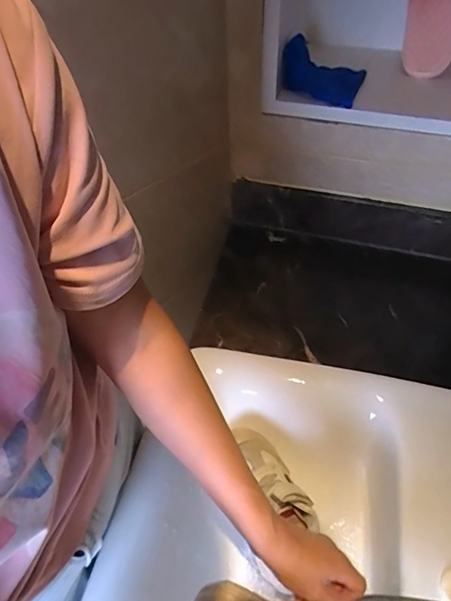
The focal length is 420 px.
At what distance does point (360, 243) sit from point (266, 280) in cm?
21.1

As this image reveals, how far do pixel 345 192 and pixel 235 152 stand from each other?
0.747 feet

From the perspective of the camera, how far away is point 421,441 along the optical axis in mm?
522

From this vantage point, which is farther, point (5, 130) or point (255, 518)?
point (255, 518)

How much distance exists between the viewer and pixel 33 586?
316 millimetres

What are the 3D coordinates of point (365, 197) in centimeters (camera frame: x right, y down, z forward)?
(26.4, -19.4, 78.6)

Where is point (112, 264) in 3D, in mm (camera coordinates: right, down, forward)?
(-69, -22, 256)

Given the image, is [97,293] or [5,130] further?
[97,293]

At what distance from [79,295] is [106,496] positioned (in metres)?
0.242

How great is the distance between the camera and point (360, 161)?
0.732 metres

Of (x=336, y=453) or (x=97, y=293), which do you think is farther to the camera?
(x=336, y=453)

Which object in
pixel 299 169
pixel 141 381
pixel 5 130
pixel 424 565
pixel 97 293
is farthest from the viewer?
pixel 299 169

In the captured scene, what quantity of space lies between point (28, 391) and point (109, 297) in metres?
0.079

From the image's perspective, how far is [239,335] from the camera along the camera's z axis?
28.48 inches

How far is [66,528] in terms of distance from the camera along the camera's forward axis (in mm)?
329

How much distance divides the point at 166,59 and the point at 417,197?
1.659 ft

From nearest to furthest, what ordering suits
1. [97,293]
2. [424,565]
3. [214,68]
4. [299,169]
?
1. [97,293]
2. [424,565]
3. [214,68]
4. [299,169]

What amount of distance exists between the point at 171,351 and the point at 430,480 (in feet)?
1.255

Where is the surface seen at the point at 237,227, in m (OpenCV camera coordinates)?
(0.026, -0.161, 0.922)

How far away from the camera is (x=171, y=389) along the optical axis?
0.346m

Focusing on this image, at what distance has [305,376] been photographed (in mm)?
567

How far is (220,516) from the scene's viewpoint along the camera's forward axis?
517 mm

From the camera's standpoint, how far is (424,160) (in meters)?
0.700
